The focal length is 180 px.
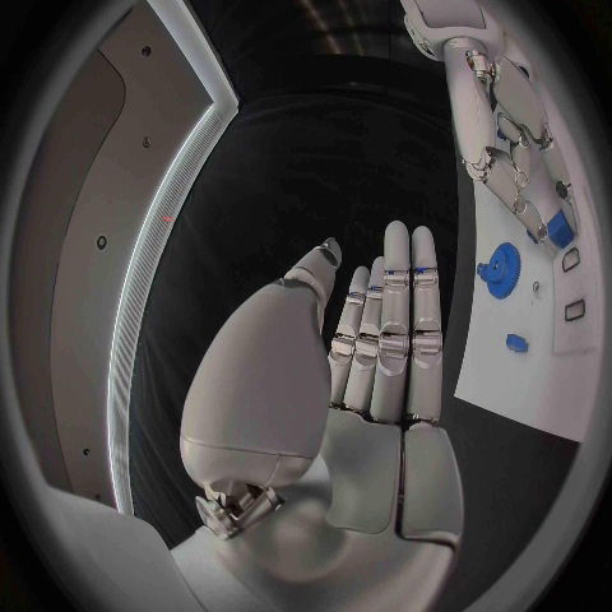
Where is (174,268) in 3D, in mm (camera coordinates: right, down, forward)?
(-787, -178, 826)

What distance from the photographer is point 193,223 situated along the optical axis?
2.823ft

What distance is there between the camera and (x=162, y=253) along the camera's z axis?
947 millimetres

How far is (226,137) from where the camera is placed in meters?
1.053

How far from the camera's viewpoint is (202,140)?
3.162ft

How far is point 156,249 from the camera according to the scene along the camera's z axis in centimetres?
90.6

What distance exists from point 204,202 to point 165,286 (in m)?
0.473

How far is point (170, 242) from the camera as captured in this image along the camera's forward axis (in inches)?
36.63

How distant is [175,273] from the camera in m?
0.809

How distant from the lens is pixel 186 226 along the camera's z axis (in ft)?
2.901

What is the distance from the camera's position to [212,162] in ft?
3.273

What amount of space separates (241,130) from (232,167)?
0.409 metres

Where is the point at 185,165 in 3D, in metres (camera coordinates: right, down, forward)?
(-0.909, -0.836, 0.925)

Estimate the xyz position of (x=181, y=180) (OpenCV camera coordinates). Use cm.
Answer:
(-92.8, -73.8, 93.7)
